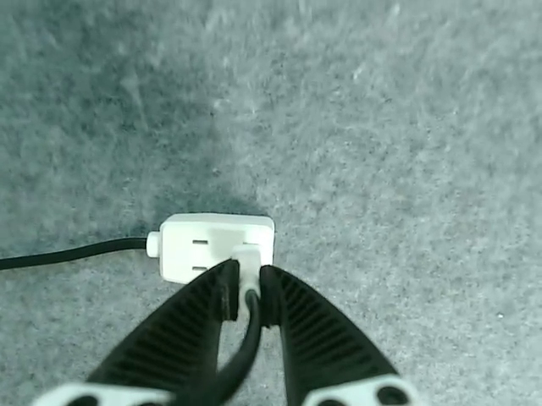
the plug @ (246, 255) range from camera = 5.5 inches
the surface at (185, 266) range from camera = 6.1 inches
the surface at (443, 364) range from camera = 7.7 inches
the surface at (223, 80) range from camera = 6.6 inches
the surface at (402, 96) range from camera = 6.6 inches
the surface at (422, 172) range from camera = 6.8 inches
